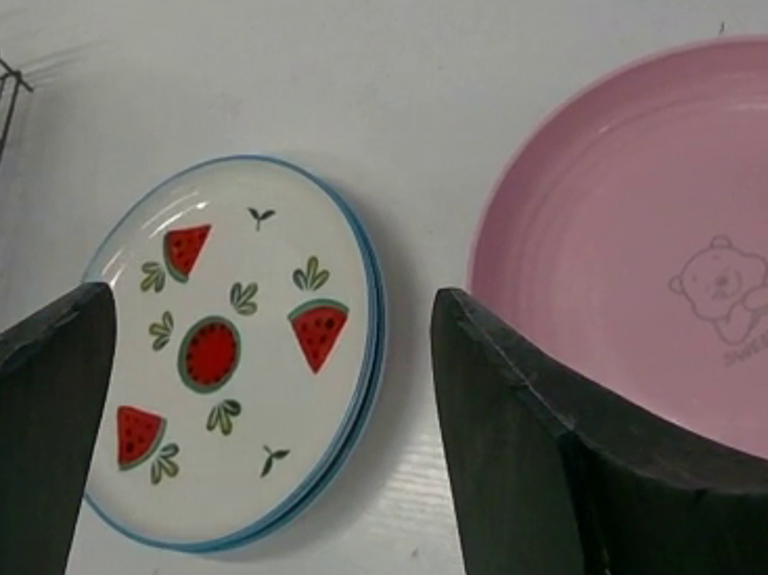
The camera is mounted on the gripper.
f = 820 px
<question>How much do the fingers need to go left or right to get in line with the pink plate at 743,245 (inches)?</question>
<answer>7.1 in right</answer>
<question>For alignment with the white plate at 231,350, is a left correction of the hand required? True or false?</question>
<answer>true</answer>
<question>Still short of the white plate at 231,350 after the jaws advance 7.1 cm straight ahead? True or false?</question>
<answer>true</answer>
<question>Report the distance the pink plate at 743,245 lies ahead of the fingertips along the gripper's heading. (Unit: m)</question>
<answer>0.114 m</answer>
